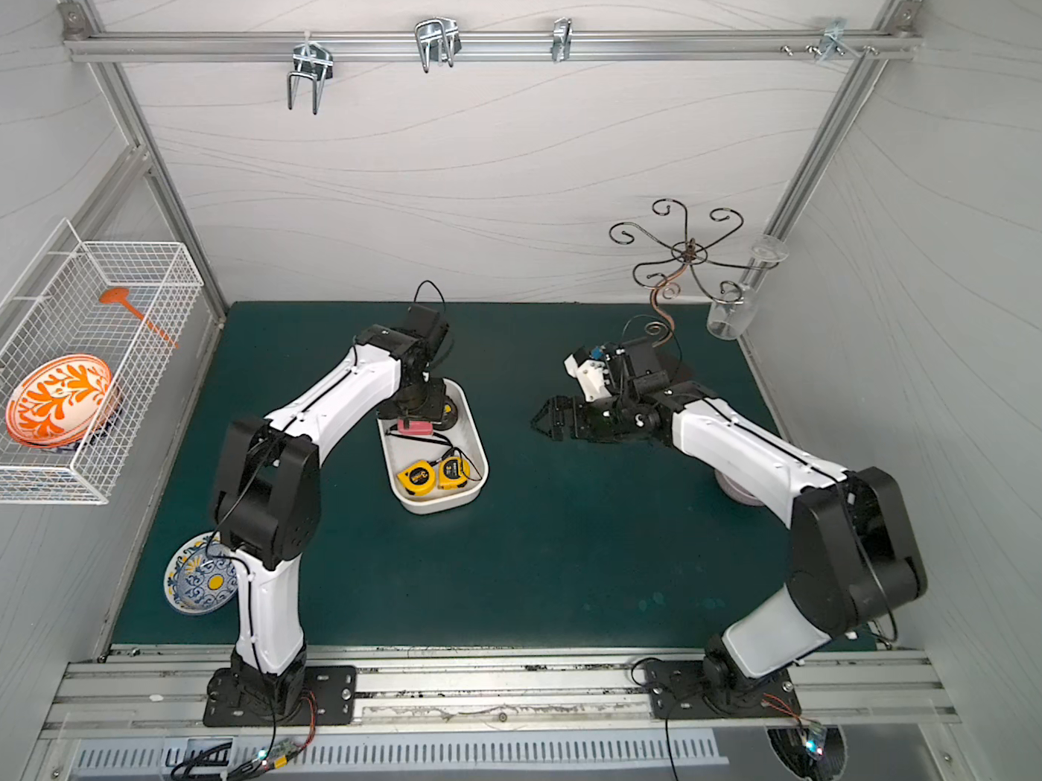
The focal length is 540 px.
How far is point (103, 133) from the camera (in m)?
0.87
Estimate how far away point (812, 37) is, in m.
0.81
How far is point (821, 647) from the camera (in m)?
0.55
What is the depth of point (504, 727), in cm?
72.9
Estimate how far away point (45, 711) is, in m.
0.73
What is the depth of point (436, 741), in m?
0.71
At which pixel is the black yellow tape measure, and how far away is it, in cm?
(453, 471), 94.1 cm
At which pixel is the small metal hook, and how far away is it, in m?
(560, 50), 0.796 m
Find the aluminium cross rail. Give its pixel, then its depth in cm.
(83, 44), 77.5 cm
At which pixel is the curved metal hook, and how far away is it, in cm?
(437, 40), 78.6 cm
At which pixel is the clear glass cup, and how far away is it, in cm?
(735, 306), 92.2 cm
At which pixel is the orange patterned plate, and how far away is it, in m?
(64, 402), 0.650 m
